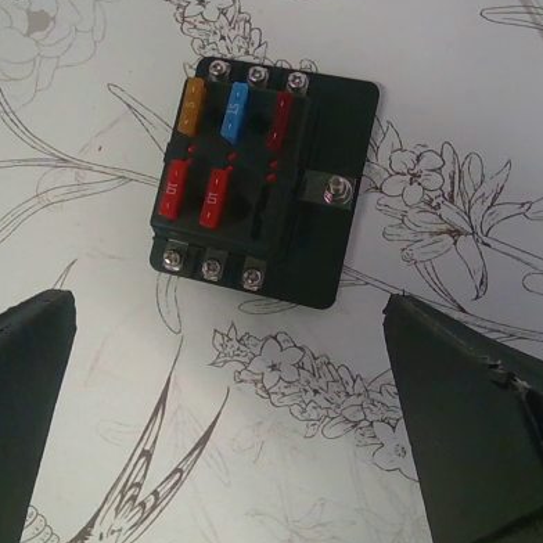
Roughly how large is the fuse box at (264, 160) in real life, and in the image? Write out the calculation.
Actual size ≈ 8.5 cm
Opposite edges: (236, 288), (285, 68)
Apparent size = sqrt((285 - 236)^2 + (288 - 68)^2) = 225 px
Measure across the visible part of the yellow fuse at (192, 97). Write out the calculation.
Actual size ≈ 1.9 cm
Opposite edges: (186, 133), (197, 77)
Apparent size = sqrt((197 - 186)^2 + (133 - 77)^2) = 57 px
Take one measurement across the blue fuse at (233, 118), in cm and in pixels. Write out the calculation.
Actual size ≈ 2.0 cm
Opposite edges: (228, 140), (243, 84)
Apparent size = sqrt((243 - 228)^2 + (140 - 84)^2) = 58 px
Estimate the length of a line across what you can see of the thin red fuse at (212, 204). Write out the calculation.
Actual size ≈ 2.0 cm
Opposite edges: (208, 227), (220, 169)
Apparent size = sqrt((220 - 208)^2 + (227 - 169)^2) = 59 px
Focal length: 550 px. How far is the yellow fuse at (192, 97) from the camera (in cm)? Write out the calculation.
Depth = focal length * actual size / apparent size = 550 * 1.9 / 57 = 18.3 cm
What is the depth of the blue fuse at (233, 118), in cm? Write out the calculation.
Depth = focal length * actual size / apparent size = 550 * 2.0 / 58 = 19.0 cm
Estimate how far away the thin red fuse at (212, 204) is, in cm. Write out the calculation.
Depth = focal length * actual size / apparent size = 550 * 2.0 / 59 = 18.6 cm
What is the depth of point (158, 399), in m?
0.205
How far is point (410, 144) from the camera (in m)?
0.200
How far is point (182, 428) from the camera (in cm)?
20.2
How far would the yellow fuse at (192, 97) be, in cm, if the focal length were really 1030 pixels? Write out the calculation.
Depth = focal length * actual size / apparent size = 1030 * 1.9 / 57 = 34.3 cm
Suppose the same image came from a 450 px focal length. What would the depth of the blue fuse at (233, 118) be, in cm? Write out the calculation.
Depth = focal length * actual size / apparent size = 450 * 2.0 / 58 = 15.5 cm
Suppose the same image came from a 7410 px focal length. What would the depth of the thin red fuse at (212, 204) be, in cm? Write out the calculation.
Depth = focal length * actual size / apparent size = 7410 * 2.0 / 59 = 251.2 cm
